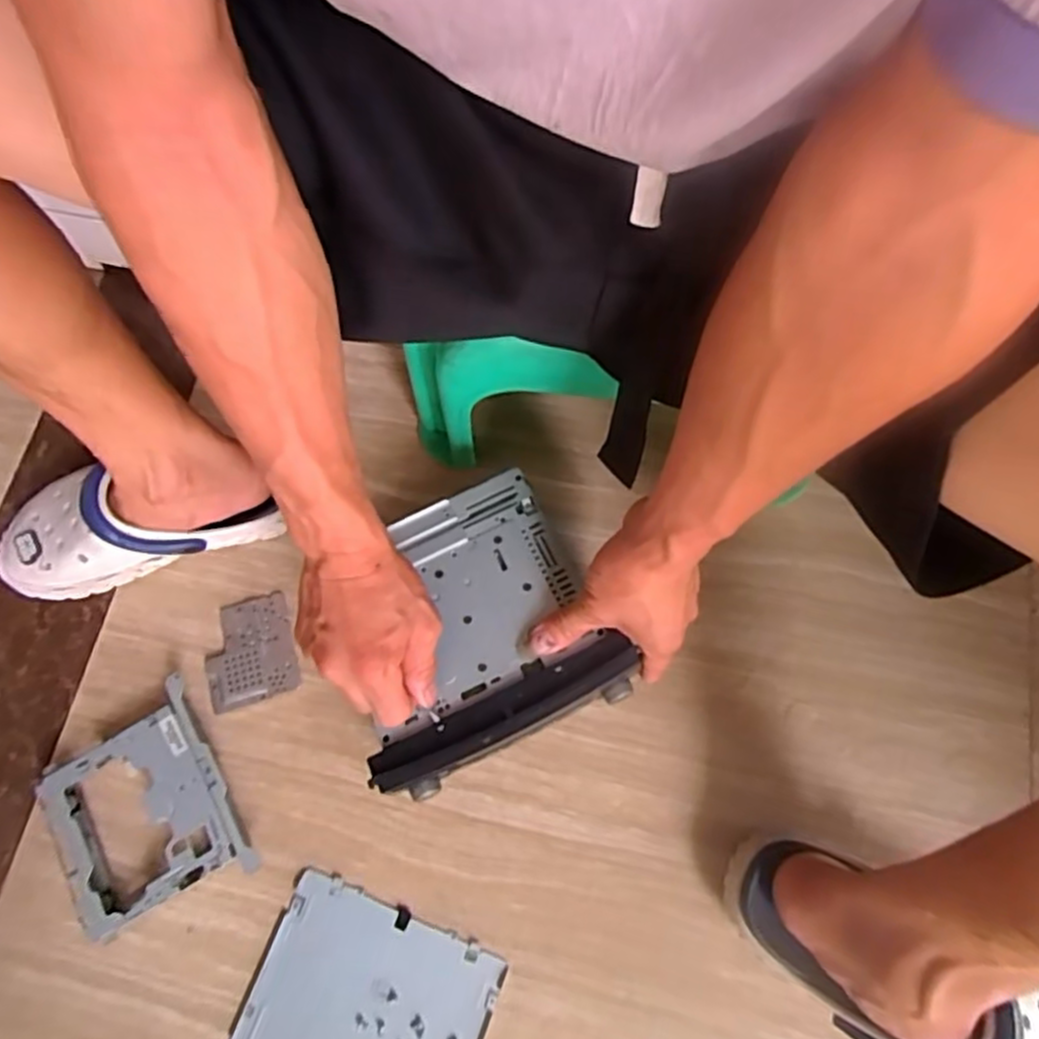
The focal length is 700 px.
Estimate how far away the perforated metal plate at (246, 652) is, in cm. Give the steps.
Opposite edges: (236, 602), (262, 701)
Real size ≈ 9.2 cm
Size in the image = √((262 − 236)² + (701 − 602)²) = 102 px
Depth = focal length × real size / size in the image = 700 × 9.2 / 102 = 63.1 cm
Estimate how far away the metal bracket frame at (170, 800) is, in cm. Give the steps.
Opposite edges: (169, 676), (254, 868)
Real size ≈ 17.2 cm
Size in the image = √((254 − 169)² + (868 − 676)²) = 210 px
Depth = focal length × real size / size in the image = 700 × 17.2 / 210 = 57.3 cm
